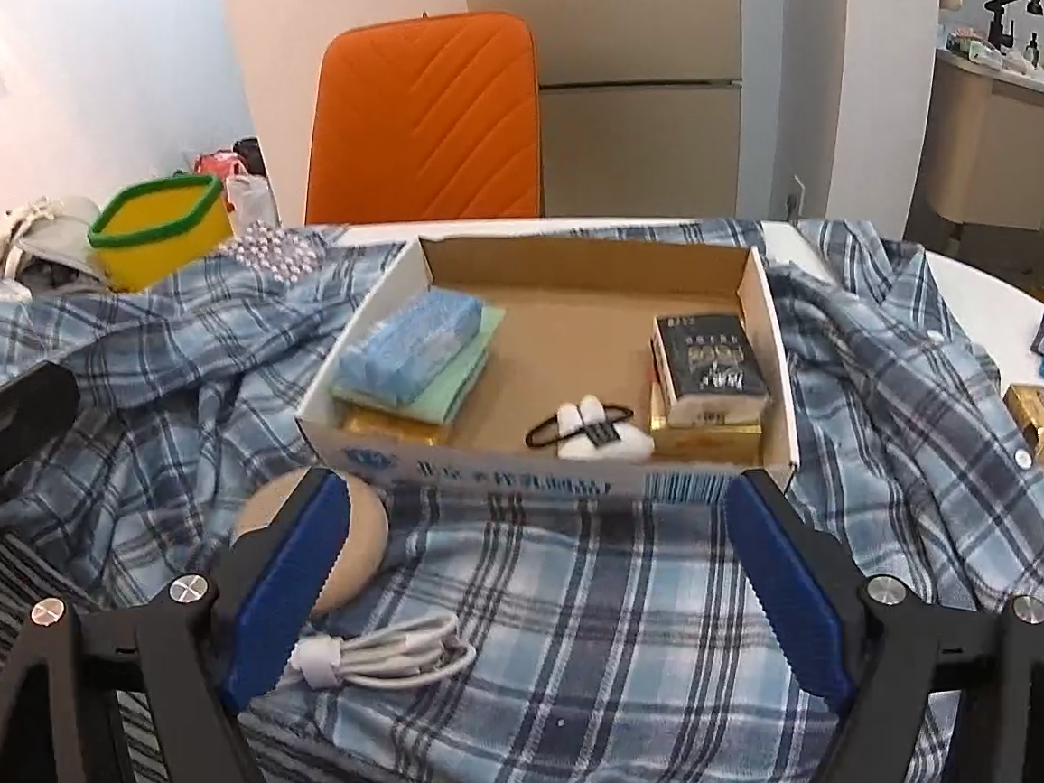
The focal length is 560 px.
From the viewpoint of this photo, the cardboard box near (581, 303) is 15.0 in away.
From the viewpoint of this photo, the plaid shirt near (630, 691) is 7.1 in away.
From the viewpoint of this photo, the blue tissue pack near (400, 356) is 10.5 in away.
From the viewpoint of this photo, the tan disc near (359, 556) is 8.7 in away.
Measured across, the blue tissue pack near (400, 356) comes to 1.6 in.
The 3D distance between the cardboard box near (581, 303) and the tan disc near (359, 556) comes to 8.9 in.
